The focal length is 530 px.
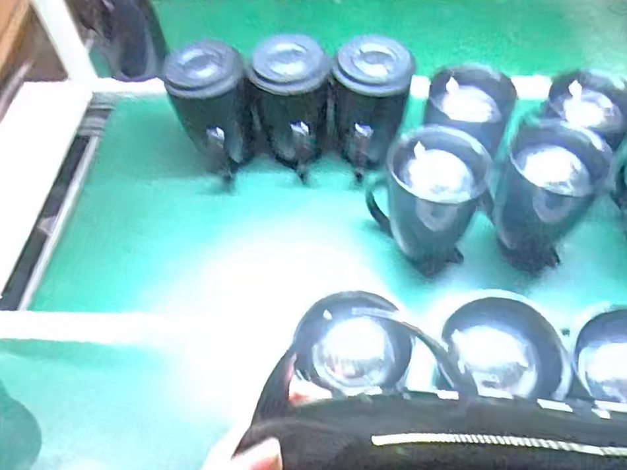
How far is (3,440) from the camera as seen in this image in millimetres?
641

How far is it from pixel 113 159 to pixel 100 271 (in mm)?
309

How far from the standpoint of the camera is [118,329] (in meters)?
0.762

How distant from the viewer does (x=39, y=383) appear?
68.5 centimetres

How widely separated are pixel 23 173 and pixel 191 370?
43.2cm

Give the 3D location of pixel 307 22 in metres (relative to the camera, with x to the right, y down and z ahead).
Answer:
(-0.011, -0.418, 1.048)

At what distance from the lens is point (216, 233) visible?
0.821 m

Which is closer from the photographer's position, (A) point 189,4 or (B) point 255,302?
(B) point 255,302

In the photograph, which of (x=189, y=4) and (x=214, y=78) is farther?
(x=189, y=4)

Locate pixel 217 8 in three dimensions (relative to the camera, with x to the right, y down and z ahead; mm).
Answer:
(-185, -438, 1026)

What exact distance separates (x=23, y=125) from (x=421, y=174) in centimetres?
69.3

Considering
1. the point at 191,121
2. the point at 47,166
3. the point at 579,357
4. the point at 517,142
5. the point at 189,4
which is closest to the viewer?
the point at 579,357

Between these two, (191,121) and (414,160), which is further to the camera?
(191,121)

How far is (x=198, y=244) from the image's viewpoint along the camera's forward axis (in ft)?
2.684

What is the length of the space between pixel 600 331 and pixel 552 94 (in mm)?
378

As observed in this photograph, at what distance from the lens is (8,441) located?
2.099 feet

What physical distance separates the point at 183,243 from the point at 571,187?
0.554m

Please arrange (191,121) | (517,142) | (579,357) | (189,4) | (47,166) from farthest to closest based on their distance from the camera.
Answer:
(189,4), (47,166), (191,121), (517,142), (579,357)

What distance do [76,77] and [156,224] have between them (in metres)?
0.399

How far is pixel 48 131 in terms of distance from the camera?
93.8cm

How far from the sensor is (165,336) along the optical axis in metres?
0.770

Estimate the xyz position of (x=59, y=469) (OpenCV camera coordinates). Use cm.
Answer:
(-30.6, 28.2, 63.9)

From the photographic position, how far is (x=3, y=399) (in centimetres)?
66.2
